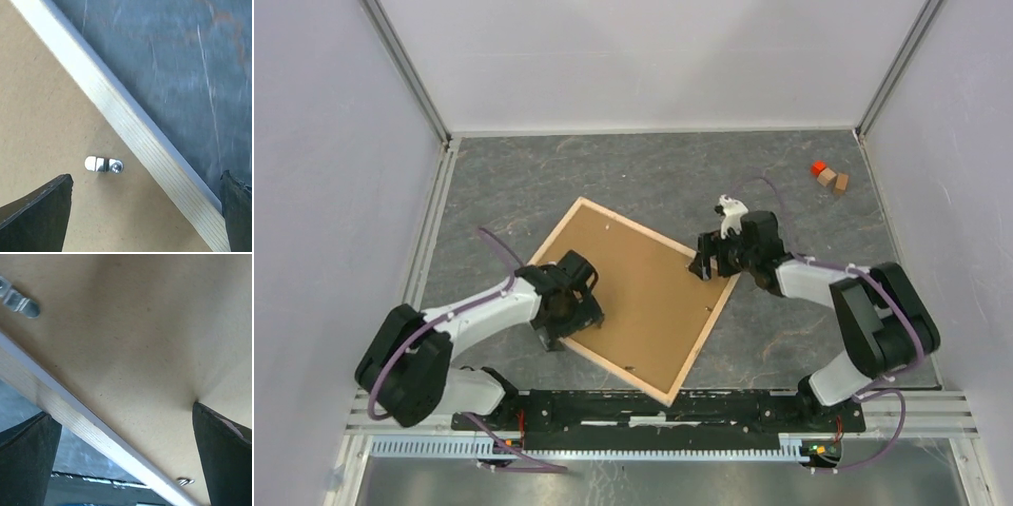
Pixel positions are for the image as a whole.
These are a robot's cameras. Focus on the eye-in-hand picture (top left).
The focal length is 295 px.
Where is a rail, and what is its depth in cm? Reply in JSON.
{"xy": [133, 128], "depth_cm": 16.3}
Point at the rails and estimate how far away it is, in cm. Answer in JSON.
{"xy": [103, 163], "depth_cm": 17.0}
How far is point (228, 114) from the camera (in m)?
0.157
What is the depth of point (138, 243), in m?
0.173
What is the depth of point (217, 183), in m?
0.160
